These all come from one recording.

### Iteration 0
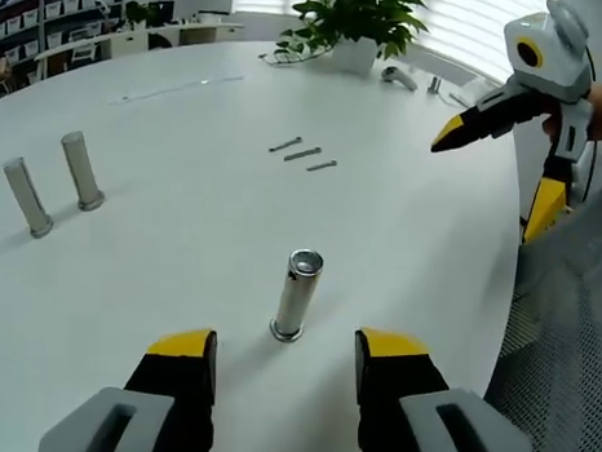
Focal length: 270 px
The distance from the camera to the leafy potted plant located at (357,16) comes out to 0.588 metres.
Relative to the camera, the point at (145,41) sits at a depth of 1.883 metres.

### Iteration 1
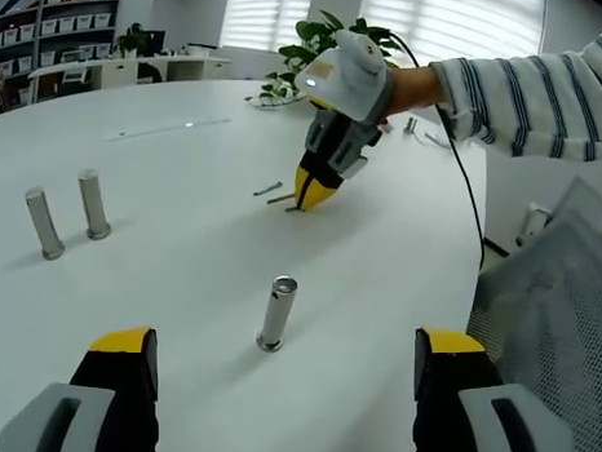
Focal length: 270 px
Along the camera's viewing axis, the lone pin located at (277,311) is 0.151 metres out.

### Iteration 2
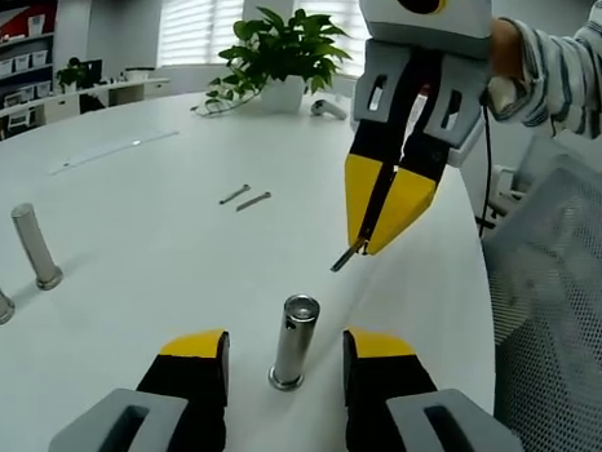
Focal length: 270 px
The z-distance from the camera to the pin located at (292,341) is 0.105 metres.
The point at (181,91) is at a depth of 3.080 metres.

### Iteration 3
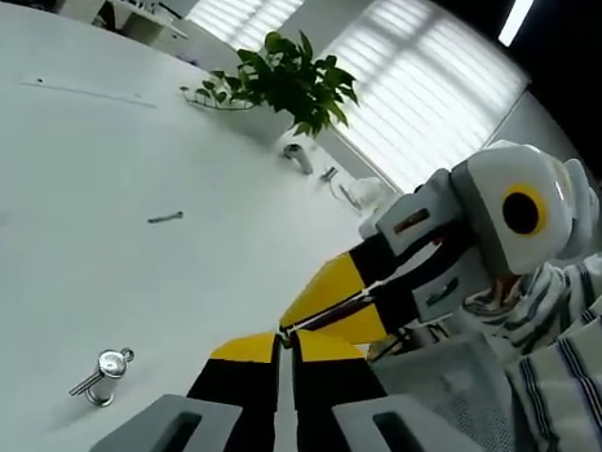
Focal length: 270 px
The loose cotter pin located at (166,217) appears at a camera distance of 0.269 metres.
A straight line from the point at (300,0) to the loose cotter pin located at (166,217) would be 3.265 metres long.
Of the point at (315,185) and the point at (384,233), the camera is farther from the point at (315,185).
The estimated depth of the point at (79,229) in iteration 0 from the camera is 0.161 metres.
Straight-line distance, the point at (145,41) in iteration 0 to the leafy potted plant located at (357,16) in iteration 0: 2.426 metres.

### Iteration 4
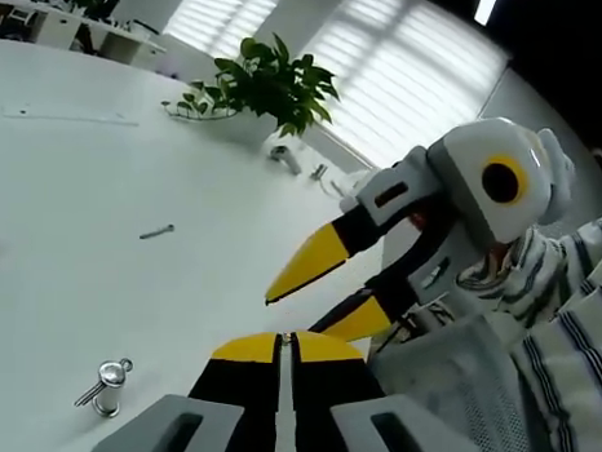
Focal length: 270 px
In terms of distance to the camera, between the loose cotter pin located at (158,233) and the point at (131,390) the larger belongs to the loose cotter pin located at (158,233).
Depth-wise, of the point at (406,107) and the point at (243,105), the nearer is the point at (243,105).

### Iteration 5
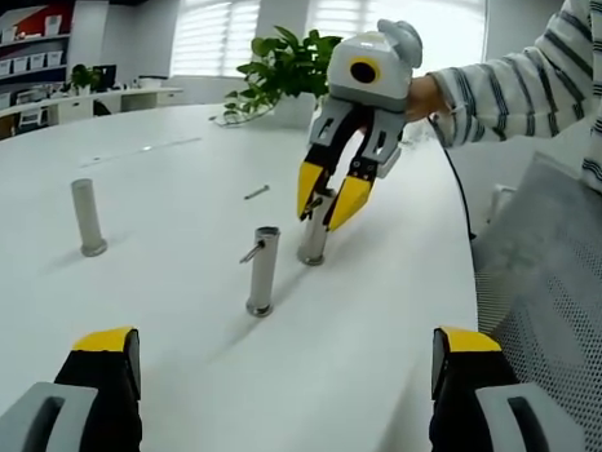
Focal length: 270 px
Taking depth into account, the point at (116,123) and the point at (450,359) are 0.926 metres apart.
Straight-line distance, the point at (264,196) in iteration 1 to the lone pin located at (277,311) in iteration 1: 0.204 metres.
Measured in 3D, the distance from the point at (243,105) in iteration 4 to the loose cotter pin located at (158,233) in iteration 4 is 0.549 metres.
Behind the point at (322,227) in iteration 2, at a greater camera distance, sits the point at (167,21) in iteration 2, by 2.479 metres.
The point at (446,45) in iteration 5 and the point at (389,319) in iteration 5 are 2.512 metres apart.
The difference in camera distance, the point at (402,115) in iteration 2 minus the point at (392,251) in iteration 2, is -0.110 metres.
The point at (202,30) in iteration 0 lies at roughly 2.522 metres from the camera.
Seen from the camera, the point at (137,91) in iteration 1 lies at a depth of 0.718 metres.
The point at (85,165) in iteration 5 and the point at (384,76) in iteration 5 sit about 0.458 metres from each other.
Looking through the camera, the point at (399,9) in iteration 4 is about 1.913 metres away.
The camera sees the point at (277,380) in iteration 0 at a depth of 0.124 metres.
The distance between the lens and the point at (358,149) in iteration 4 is 2.310 metres.
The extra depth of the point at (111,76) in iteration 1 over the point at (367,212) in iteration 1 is 1.523 metres.
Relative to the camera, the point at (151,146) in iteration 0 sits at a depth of 0.258 metres.
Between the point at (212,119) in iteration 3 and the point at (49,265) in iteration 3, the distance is 0.587 metres.
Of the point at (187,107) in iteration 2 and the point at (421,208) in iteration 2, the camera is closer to the point at (421,208) in iteration 2.
